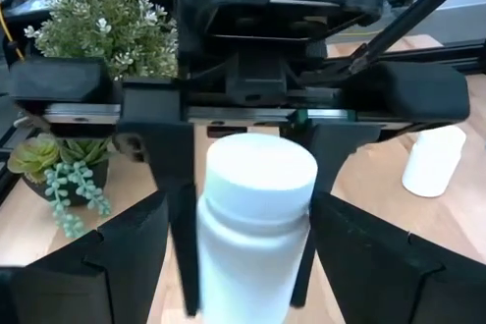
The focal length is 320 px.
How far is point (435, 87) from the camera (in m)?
0.132
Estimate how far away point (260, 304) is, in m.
0.117
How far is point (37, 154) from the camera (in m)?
0.360
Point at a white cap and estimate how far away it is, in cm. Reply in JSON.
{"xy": [262, 168], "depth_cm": 10.1}
